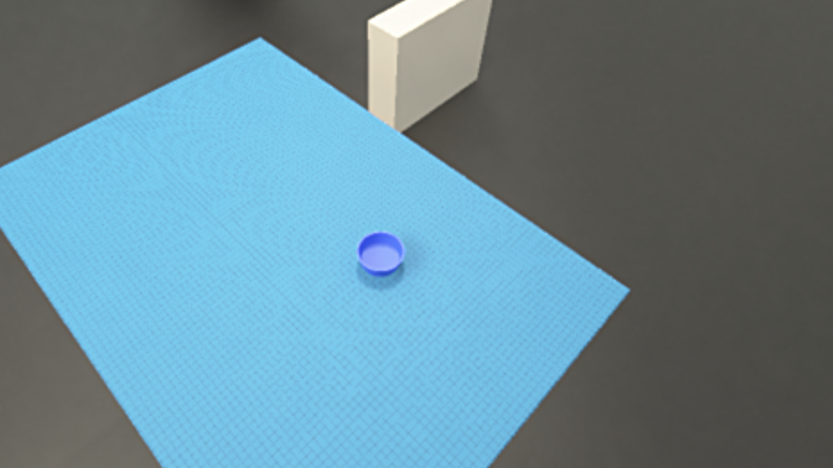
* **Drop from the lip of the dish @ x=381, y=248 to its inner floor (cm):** 1.8 centimetres
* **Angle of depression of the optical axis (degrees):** 54°
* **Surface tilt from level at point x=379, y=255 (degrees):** 0°
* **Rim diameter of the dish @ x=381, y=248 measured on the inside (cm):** 5.9 centimetres
